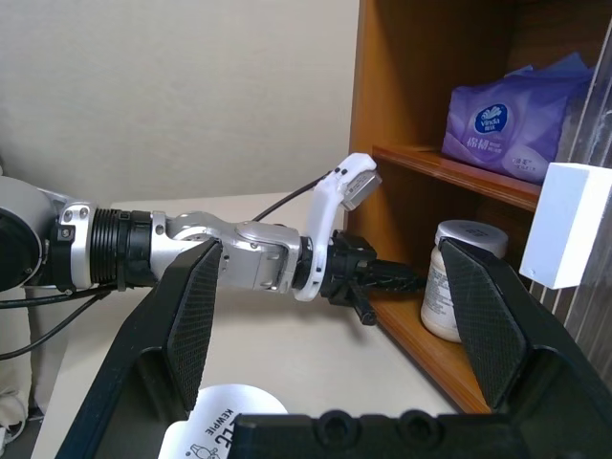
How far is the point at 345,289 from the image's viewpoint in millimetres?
317

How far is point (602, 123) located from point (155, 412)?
189 mm

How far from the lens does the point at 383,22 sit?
289 mm

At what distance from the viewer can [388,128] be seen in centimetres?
32.3

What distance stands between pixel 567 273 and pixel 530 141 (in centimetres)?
10.0

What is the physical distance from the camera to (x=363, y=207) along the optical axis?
346 mm

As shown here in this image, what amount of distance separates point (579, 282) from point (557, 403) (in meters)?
0.13

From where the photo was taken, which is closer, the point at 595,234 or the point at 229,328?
the point at 595,234

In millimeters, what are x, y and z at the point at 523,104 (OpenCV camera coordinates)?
(137, -76, 229)

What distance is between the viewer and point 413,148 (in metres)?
0.32

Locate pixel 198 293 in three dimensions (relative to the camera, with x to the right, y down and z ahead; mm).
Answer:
(-23, 15, 86)

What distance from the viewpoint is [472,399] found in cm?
24.4

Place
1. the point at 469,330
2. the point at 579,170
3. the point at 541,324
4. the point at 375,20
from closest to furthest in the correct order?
the point at 541,324 → the point at 469,330 → the point at 579,170 → the point at 375,20

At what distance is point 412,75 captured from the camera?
1.022ft

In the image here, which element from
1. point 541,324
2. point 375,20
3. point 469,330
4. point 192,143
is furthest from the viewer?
point 192,143

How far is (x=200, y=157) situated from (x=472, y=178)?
2.276 ft

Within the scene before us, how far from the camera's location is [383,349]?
0.33 metres

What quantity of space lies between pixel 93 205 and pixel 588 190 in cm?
27.5

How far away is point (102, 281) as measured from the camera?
25.7 cm

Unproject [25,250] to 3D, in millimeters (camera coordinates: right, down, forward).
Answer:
(-159, 12, 216)

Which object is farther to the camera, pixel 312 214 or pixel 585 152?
pixel 312 214

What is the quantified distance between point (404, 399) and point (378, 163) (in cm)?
19.2

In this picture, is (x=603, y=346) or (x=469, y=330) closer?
(x=469, y=330)
